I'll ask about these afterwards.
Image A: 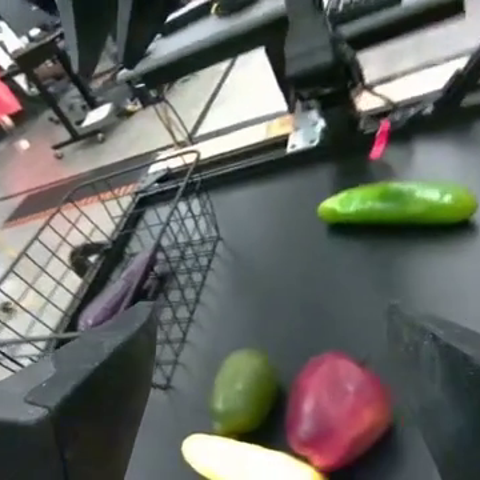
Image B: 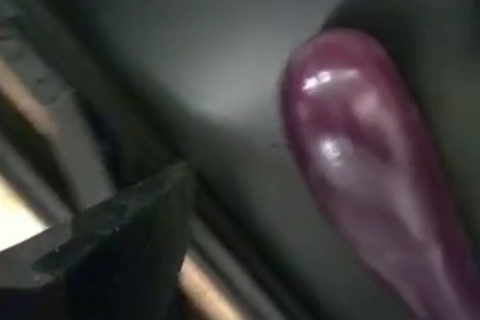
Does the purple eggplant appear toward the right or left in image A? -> left
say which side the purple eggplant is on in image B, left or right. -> right
